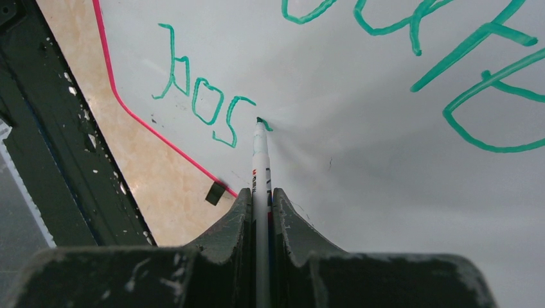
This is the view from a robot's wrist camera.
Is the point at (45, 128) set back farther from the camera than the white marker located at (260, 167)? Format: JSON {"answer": true}
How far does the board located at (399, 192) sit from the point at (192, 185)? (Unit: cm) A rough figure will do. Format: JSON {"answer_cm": 22}
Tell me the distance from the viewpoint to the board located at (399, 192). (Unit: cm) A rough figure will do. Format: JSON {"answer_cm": 16}
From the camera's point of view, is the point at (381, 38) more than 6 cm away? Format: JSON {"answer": true}
